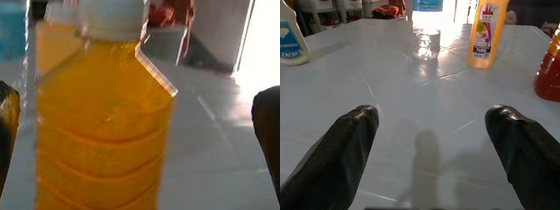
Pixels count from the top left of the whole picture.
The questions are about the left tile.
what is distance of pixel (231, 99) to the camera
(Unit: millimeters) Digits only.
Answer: 635
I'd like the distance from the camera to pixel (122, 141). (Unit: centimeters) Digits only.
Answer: 13.9
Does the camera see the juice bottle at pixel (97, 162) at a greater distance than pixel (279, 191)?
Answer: Yes
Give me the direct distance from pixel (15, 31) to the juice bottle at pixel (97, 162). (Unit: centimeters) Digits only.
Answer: 26.1
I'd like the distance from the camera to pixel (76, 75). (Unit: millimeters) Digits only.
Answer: 139
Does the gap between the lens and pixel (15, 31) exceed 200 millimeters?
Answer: Yes
